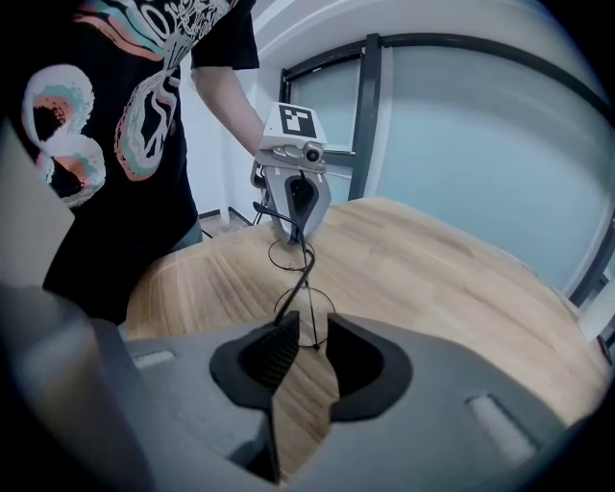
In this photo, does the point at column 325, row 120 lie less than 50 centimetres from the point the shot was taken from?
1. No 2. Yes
1
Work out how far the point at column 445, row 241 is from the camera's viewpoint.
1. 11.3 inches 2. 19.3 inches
1
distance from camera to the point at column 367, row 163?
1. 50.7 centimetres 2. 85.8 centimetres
2
